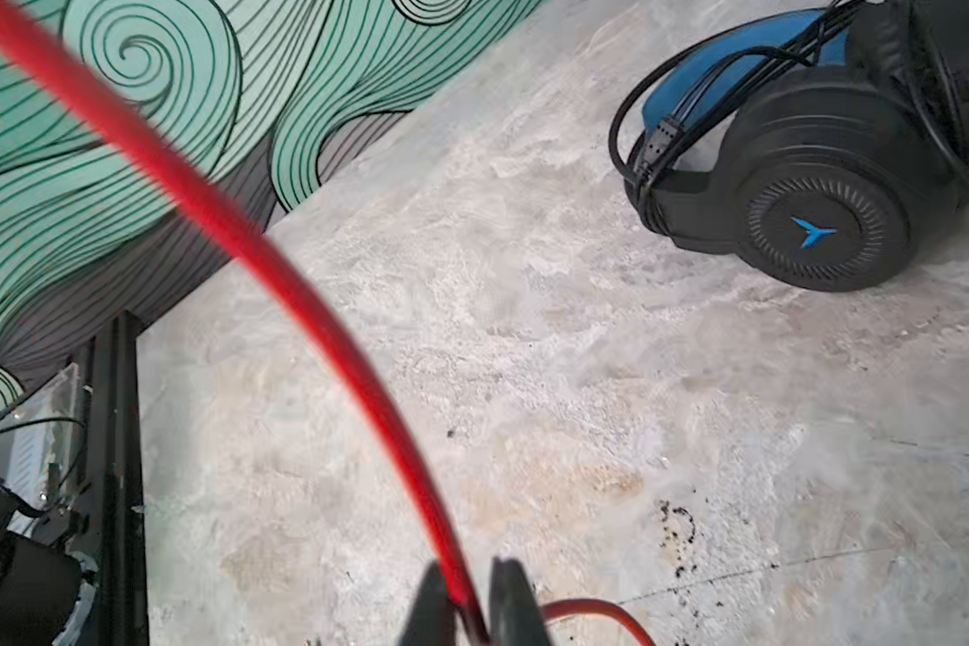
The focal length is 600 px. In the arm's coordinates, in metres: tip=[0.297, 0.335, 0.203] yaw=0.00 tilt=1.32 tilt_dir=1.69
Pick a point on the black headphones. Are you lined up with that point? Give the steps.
Black headphones: at (895, 128)
Going straight down, the gripper lands: below the image
Gap right in the image: about 0.147 m
Gap up in the image: about 0.176 m
Image right, in the arm's axes = (cos(yaw), sin(yaw)) = (cos(0.00), sin(0.00)) = (1.000, 0.000)
Image up, in the arm's axes = (-sin(yaw), cos(yaw)) = (0.000, 1.000)
Move = gap right * image right + gap up * image up = 0.147 * (1.000, 0.000) + 0.176 * (0.000, 1.000) = (0.147, 0.176) m
New position = tip + move = (0.297, 0.335) + (0.147, 0.176) = (0.444, 0.511) m
Length of the move = sqrt(0.147^2 + 0.176^2) = 0.229 m
Lined up (within 0.02 m)? 0.229 >= 0.02, so no
